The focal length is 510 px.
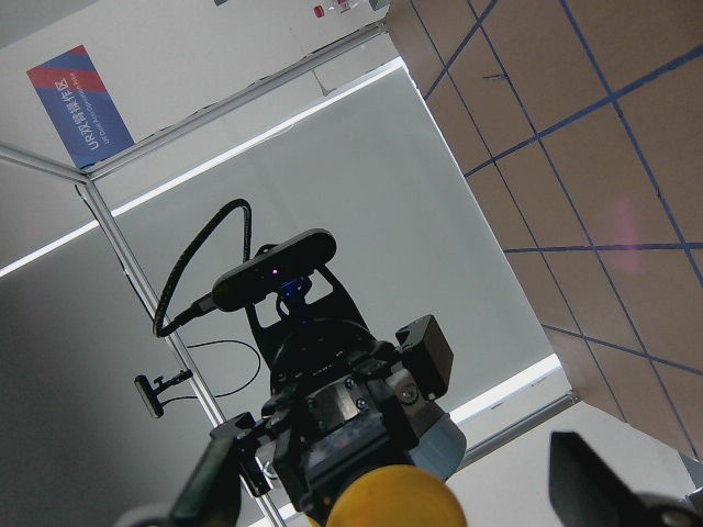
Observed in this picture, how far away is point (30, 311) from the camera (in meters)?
2.323

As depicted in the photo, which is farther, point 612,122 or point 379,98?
point 379,98

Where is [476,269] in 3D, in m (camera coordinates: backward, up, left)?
(-2.504, -0.029, -0.599)

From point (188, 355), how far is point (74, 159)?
1.491 meters

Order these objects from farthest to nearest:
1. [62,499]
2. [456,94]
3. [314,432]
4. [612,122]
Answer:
[62,499]
[456,94]
[612,122]
[314,432]

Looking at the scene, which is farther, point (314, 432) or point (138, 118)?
point (138, 118)

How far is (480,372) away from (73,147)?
2213 mm

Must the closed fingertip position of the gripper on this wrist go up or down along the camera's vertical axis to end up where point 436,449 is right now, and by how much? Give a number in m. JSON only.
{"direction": "down", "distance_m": 0.097}

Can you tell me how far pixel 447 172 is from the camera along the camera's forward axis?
2.488 metres

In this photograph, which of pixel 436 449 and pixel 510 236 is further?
pixel 510 236

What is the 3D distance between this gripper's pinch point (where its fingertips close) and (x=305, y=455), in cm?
5.3

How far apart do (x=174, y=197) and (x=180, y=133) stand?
3.804 feet

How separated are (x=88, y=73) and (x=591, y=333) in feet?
7.810

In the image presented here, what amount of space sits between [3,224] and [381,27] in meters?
1.959

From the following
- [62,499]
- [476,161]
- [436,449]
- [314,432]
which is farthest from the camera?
[62,499]

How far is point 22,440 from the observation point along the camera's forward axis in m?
2.328

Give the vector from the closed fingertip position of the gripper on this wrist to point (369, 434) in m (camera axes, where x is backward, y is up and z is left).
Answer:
(-0.031, -0.006, 0.006)

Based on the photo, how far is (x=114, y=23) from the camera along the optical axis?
2362mm

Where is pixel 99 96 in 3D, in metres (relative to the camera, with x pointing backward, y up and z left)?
(-2.369, 0.779, 1.182)

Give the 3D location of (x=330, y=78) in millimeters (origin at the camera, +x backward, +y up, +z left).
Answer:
(-2429, 880, 113)

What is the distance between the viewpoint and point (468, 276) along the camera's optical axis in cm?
250.3

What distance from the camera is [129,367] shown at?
7.705 ft

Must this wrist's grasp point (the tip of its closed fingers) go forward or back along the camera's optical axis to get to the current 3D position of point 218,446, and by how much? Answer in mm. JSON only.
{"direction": "back", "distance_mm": 21}

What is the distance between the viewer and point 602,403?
133.4 cm

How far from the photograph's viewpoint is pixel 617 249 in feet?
2.977

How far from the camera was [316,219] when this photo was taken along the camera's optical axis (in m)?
2.464

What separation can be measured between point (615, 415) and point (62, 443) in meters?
2.301
